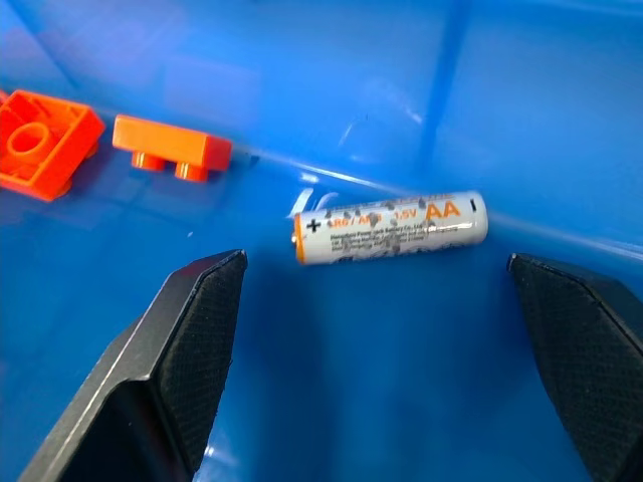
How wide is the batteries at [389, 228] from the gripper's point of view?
14 mm
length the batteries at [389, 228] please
48 mm
